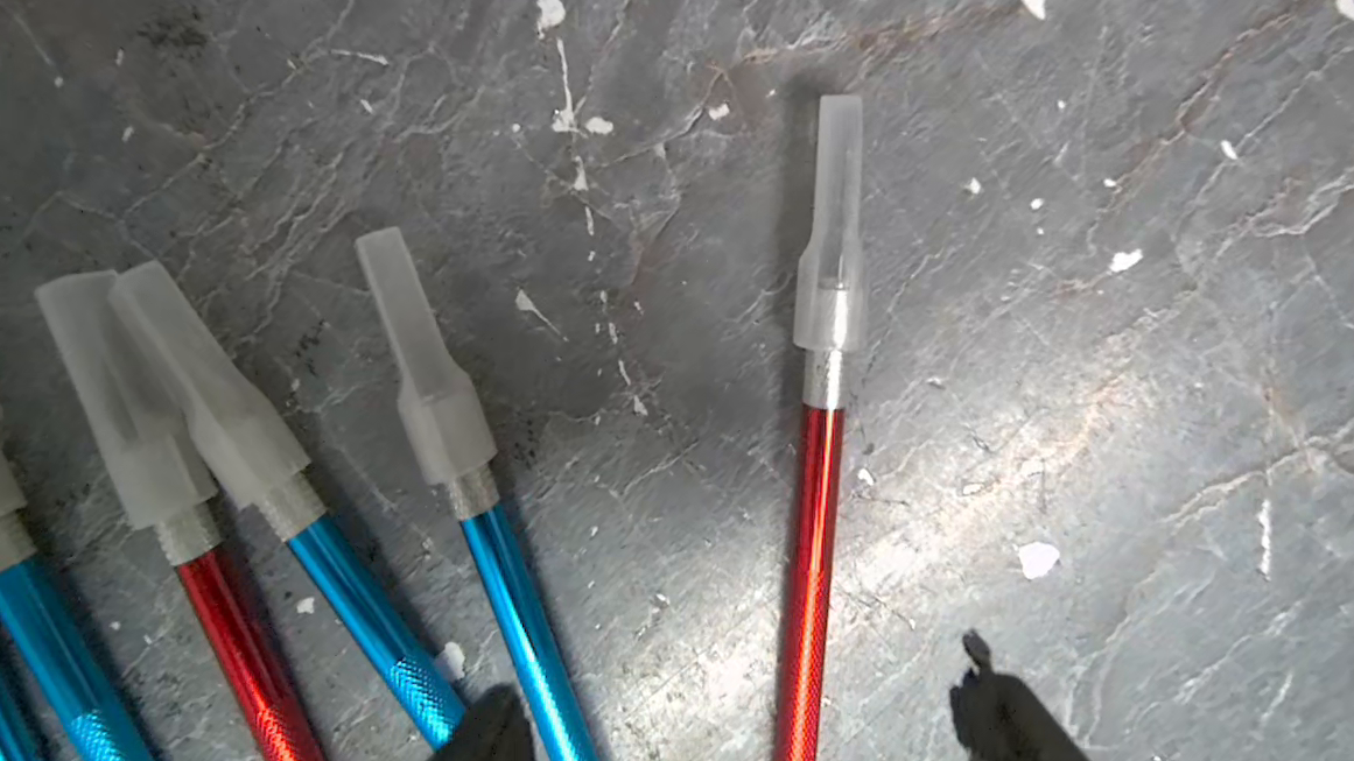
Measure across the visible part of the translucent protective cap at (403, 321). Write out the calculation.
True size ~ 4.2 cm
Edges: (369, 234), (465, 474)
Size in pixels = sqrt((465 - 369)**2 + (474 - 234)**2) = 258 px
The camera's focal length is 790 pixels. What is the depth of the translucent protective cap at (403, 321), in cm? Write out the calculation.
Depth = focal length * true size / size in pixels = 790 * 4.2 / 258 = 12.9 cm
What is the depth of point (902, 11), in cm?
13.7
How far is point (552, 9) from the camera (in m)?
0.13
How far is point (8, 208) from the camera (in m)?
0.13
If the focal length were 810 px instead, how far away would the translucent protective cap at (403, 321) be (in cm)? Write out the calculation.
Depth = focal length * true size / size in pixels = 810 * 4.2 / 258 = 13.2 cm
